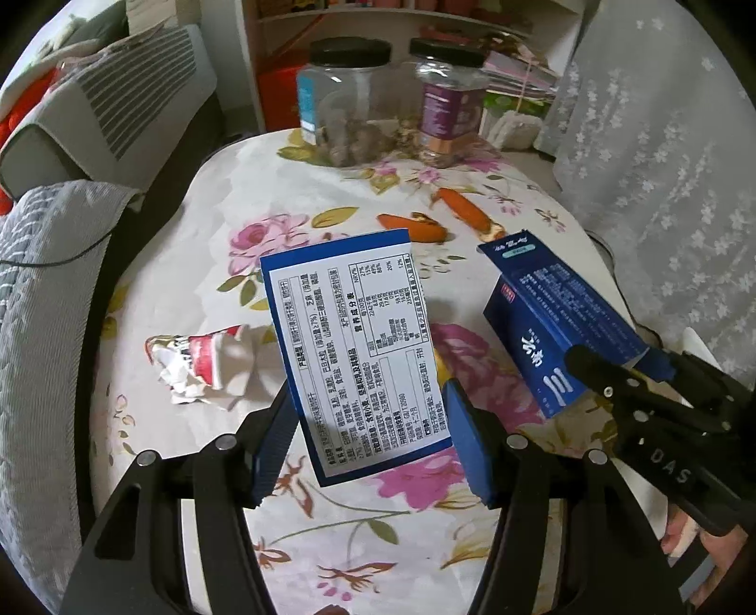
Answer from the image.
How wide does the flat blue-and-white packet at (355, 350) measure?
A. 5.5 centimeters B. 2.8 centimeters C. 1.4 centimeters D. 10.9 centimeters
A. 5.5 centimeters
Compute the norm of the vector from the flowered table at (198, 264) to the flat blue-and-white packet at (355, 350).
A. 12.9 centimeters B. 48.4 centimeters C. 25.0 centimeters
C. 25.0 centimeters
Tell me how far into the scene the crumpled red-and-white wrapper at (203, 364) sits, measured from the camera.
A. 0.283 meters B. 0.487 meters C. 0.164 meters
C. 0.164 meters
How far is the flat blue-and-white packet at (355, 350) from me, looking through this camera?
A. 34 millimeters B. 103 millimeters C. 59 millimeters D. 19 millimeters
B. 103 millimeters
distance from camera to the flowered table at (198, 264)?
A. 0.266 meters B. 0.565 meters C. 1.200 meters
A. 0.266 meters
